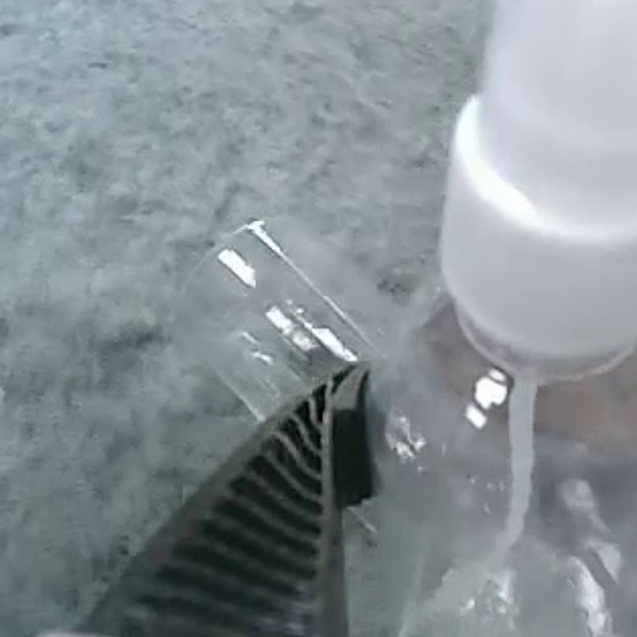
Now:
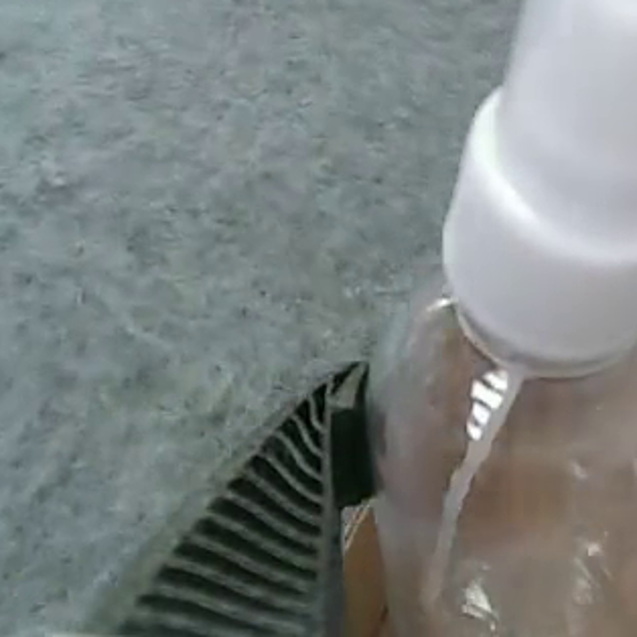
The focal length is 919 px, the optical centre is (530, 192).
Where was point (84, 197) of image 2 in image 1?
[322, 18]
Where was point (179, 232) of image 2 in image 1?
[389, 51]
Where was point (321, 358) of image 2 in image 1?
hidden
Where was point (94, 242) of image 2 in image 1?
[331, 46]
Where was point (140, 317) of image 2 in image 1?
[365, 95]
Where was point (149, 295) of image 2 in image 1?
[370, 83]
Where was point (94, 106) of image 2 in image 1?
out of view
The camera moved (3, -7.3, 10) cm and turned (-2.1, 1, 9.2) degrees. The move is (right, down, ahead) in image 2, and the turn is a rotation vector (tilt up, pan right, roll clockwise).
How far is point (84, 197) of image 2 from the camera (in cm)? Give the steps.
Same point in image 1: (322, 18)
Lens distortion: small
Without the rotation = (322, 18) rotated by (2.1, -1, -9.2) degrees = (275, 19)
Shift in x = 275 - 84 = 191 px
Pixels from centre = 275 - 530 = -255 px
Depth = (focal length * move right - pixels from centre * move ahead) / shift = (919 * 3 - (-255) * 10) / 191 = (2757 - (-2550)) / 191 = 5307 / 191 = 27.8 cm
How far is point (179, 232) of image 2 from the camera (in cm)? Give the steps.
Same point in image 1: (389, 51)
Lens distortion: small
Without the rotation = (389, 51) rotated by (2.1, -1, -9.2) degrees = (348, 42)
Shift in y = 42 - 232 = -190 px
Pixels from centre = 42 - 192 = -150 px
Depth = (focal length * move down - pixels from centre * move ahead) / shift = (919 * (-7.3) - (-150) * 10) / (-190) = (-6708.7 - (-1500)) / (-190) = -5208.7 / (-190) = 27.4 cm
